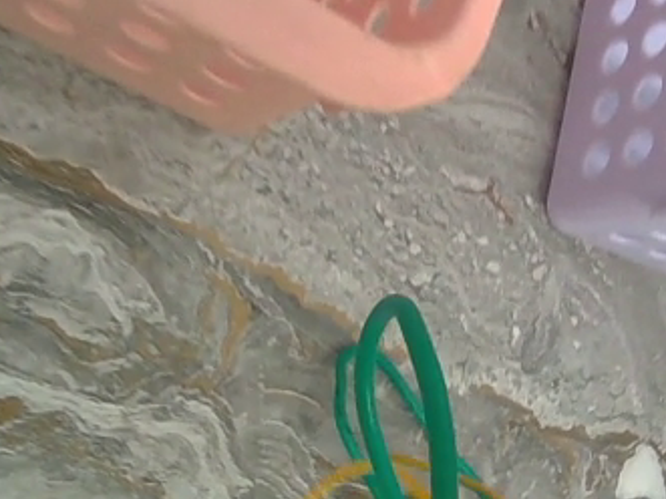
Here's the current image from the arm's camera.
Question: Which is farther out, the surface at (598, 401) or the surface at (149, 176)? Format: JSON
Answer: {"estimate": "surface at (598, 401)"}

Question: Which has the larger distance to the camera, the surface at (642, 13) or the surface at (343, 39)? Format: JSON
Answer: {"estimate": "surface at (642, 13)"}

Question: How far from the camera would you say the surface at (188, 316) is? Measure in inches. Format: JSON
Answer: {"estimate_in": 6.9}

